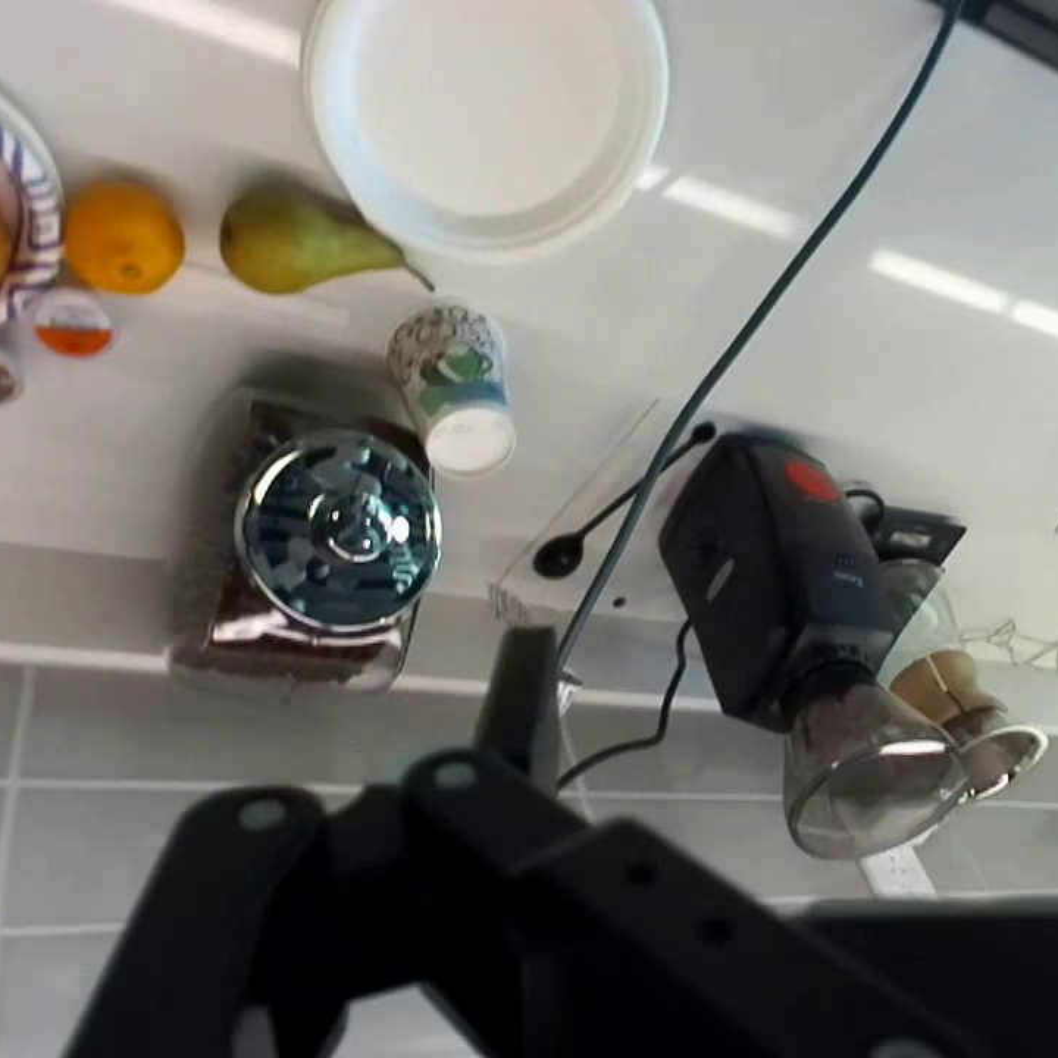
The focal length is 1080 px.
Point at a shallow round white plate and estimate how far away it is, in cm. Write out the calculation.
Location: (490, 100)
Opposite edges: (316, 130), (660, 130)
Apparent size = 660 − 316 = 344 px
Real size ≈ 21.7 cm
Depth = focal length × real size ÷ apparent size = 1080 × 21.7 ÷ 344 = 68.1 cm
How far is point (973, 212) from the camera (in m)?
0.847
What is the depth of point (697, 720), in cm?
101.4
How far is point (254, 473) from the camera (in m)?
0.663
